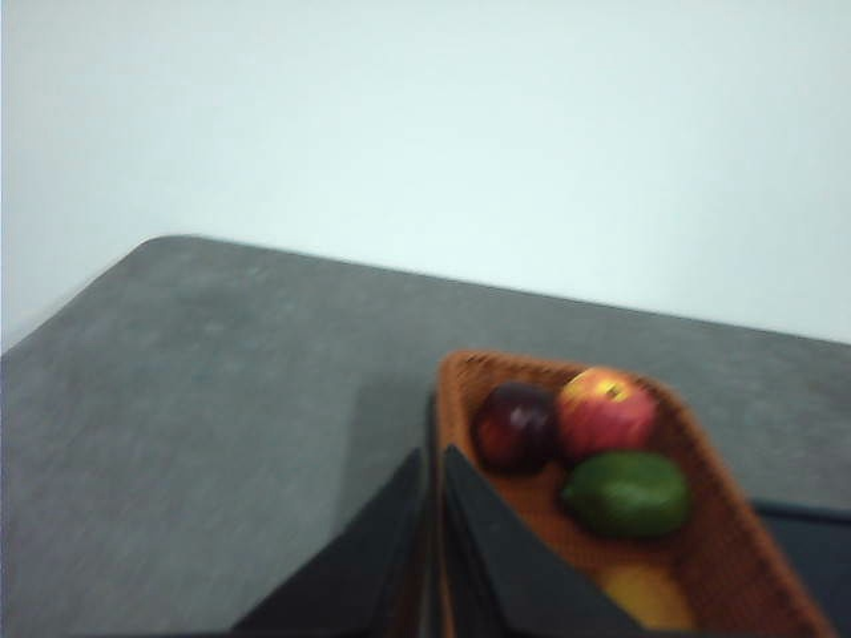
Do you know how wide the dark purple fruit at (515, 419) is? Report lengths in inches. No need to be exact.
About 2 in, judging by the image.
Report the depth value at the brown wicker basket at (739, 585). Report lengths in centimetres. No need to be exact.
About 35 cm from the camera.
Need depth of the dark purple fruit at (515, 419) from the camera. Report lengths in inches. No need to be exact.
That's 17 in.
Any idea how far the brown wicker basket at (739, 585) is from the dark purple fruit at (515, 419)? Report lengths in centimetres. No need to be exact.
Around 16 cm.
